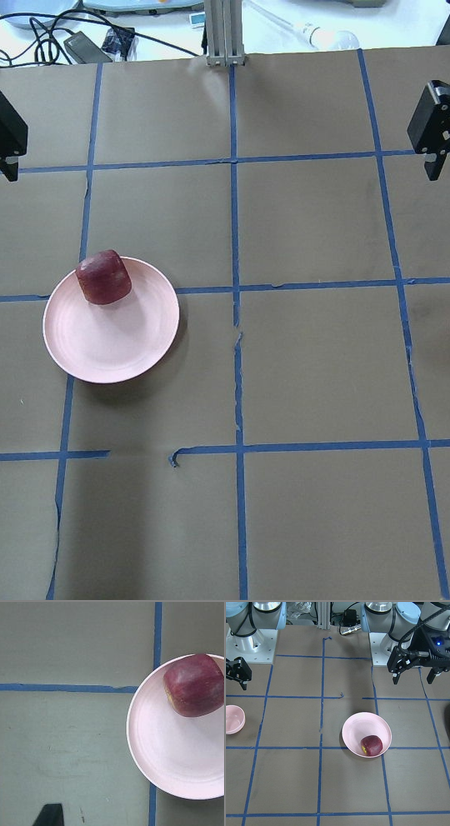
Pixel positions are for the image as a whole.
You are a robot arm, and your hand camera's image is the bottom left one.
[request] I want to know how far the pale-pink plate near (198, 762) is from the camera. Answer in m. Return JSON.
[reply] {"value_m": 0.492}
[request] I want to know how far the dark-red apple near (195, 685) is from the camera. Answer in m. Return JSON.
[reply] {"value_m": 0.410}
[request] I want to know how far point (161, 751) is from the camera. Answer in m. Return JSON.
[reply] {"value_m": 0.494}
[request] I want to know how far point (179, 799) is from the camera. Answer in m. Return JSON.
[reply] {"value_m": 0.507}
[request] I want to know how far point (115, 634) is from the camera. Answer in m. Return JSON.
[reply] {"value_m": 0.492}
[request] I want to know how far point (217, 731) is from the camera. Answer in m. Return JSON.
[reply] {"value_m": 0.486}
